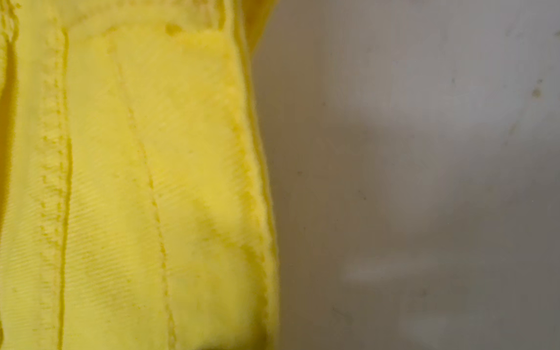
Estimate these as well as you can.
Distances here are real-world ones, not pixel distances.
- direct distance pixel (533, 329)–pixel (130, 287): 11.5 centimetres
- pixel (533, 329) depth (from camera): 9.6 centimetres
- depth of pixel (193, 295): 9.1 centimetres
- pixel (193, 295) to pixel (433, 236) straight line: 7.3 centimetres
